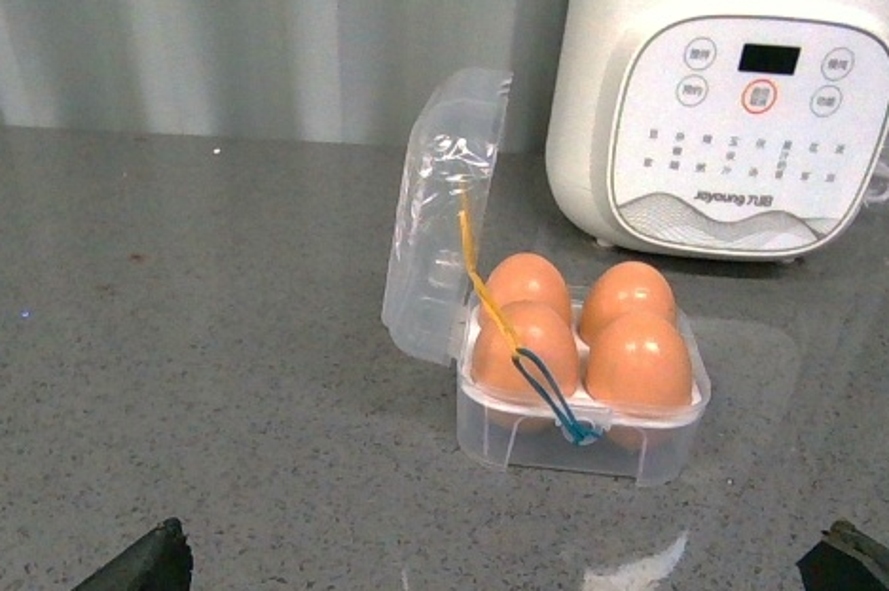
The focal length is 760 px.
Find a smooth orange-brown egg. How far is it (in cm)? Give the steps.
Position in the image: (630, 285)
Endpoints: (582, 308), (669, 287)
Apparent size = √((669 − 582)² + (308 − 287)²) = 89 px
Real size ≈ 3.8 cm
Depth = focal length × real size ÷ apparent size = 760 × 3.8 ÷ 89 = 32.4 cm
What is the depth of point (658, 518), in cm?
29.1
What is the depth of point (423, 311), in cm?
27.6
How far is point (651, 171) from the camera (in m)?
0.445
